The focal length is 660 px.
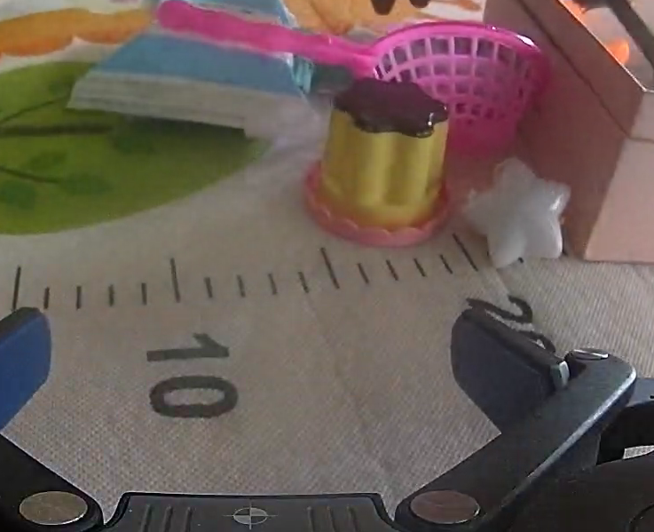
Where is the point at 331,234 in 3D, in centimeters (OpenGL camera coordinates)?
(0.2, 1.1, -23.6)

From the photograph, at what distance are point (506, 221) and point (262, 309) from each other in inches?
3.54

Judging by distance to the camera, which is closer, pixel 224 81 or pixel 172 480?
pixel 172 480

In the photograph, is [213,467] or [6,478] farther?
[213,467]

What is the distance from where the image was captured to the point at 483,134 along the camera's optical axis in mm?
268

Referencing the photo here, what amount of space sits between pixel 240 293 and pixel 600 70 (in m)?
0.15

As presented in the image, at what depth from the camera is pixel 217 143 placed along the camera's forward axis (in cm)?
27.2

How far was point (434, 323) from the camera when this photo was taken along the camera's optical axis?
0.683 feet

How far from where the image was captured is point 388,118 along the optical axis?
0.22 m

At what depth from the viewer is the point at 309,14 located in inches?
15.99

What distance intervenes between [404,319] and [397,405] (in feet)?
0.11

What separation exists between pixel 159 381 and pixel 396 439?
65 millimetres

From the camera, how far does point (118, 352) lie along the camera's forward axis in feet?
0.60

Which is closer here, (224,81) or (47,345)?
(47,345)

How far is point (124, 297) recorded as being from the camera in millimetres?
198

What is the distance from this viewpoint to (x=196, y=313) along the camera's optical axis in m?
0.20

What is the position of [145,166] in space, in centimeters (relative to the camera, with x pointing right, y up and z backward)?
(-7.1, 3.9, -25.4)

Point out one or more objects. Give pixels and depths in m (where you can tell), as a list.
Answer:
- blue tissue pack (193, 75): 0.253 m
- pink toy net basket (460, 83)
- white star (517, 221): 0.226 m
- ruler scale (193, 381): 0.179 m
- yellow toy cake (380, 159): 0.222 m
